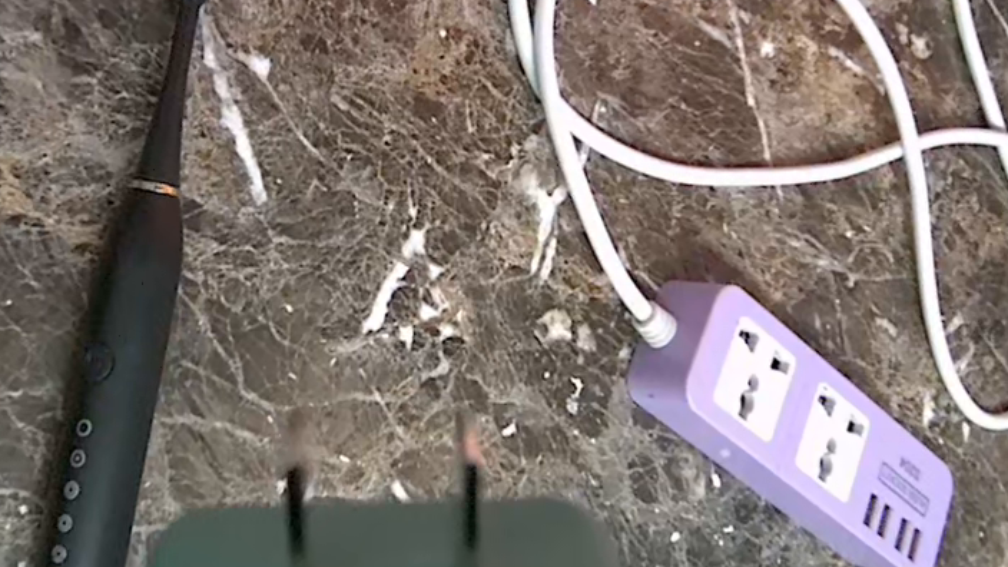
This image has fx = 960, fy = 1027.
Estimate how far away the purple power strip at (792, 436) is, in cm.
36.7
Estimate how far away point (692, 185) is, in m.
0.398
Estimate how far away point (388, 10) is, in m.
0.337
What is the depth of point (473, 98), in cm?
35.0
